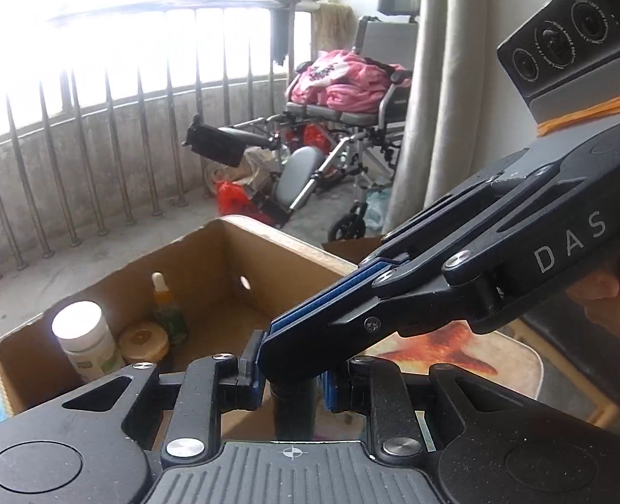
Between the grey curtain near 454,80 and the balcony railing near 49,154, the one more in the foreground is the grey curtain.
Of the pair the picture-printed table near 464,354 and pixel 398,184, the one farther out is pixel 398,184.
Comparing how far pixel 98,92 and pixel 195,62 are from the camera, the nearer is pixel 98,92.
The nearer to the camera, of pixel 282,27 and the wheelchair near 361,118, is the wheelchair near 361,118.
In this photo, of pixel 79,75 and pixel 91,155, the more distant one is pixel 91,155.
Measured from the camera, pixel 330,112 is 4.4 ft away.
